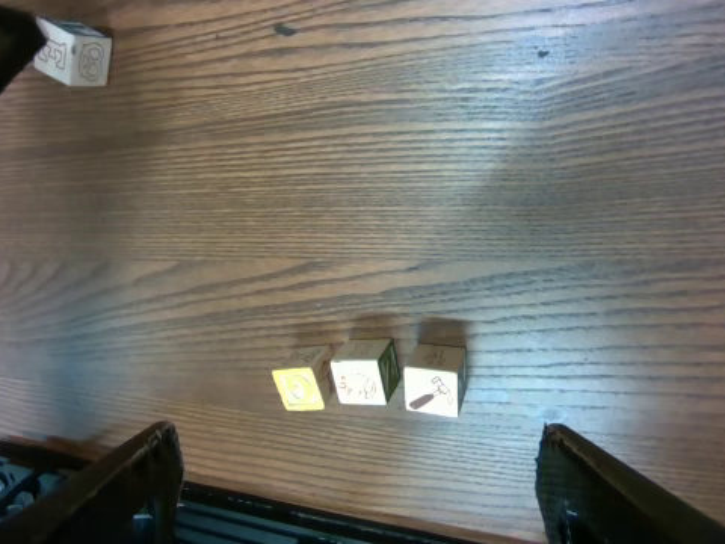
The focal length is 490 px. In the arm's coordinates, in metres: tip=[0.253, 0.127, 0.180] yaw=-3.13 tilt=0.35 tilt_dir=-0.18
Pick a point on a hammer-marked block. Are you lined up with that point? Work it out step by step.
Hammer-marked block: pixel (437, 375)
Where the gripper would land: (479, 216)
Offset right in the picture ≈ -0.011 m
Offset up in the picture ≈ -0.083 m
Picture right, in the arm's axes = (cos(yaw), sin(yaw)) = (cos(-3.13), sin(-3.13)) = (-1.000, -0.012)
Picture up, in the arm's axes = (-sin(yaw), cos(yaw)) = (0.012, -1.000)
Move = offset right × picture right + offset up × picture up = -0.011 × (-1.000, -0.012) + (-0.083) × (0.012, -1.000) = (0.010, 0.083) m
Target = tip + move = (0.253, 0.127) + (0.010, 0.083) = (0.263, 0.210) m
Distance to move = √(0.010² + 0.083²) = 0.084 m
Lined up (within 0.02 m)? 0.084 ≥ 0.02, so no
